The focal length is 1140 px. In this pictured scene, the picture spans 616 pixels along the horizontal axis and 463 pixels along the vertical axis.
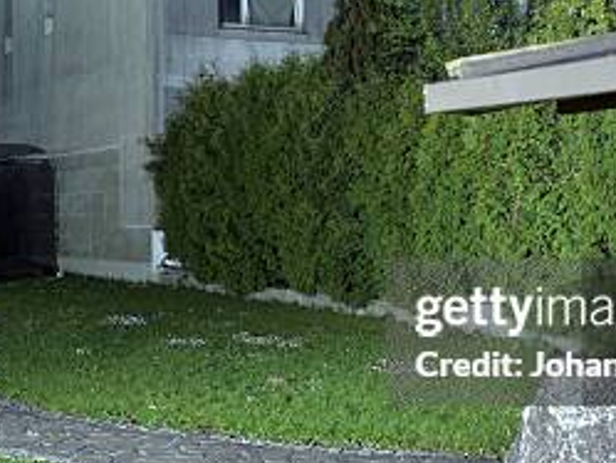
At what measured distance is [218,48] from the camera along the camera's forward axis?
2273 centimetres

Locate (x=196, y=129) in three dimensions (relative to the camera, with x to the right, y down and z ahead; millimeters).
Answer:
(-2028, -1848, 20647)

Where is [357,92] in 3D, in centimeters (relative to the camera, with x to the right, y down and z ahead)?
(77, -217, 1782)

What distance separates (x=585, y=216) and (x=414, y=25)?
6909 mm

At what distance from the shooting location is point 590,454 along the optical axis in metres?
6.58

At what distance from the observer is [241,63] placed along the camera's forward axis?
75.4 ft

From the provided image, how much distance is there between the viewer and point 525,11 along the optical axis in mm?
22153

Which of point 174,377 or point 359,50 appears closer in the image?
point 174,377

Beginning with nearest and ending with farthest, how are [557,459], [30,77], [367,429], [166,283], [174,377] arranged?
[557,459], [367,429], [174,377], [166,283], [30,77]

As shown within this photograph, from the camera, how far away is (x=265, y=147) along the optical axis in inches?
746

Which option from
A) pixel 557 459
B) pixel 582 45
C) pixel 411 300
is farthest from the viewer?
pixel 411 300

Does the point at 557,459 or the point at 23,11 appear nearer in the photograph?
the point at 557,459

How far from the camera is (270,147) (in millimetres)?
18787

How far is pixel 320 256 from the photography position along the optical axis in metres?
17.9

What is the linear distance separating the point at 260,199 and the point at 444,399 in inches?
343

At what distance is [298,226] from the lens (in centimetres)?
1823

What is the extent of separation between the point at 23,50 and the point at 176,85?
30.5 feet

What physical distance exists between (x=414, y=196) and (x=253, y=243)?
14.0 feet

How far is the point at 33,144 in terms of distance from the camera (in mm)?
28987

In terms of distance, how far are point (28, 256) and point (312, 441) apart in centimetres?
2254

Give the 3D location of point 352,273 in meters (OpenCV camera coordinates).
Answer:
(0.67, 0.63, 17.58)

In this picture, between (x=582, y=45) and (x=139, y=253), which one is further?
(x=139, y=253)

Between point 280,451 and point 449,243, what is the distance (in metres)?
7.40
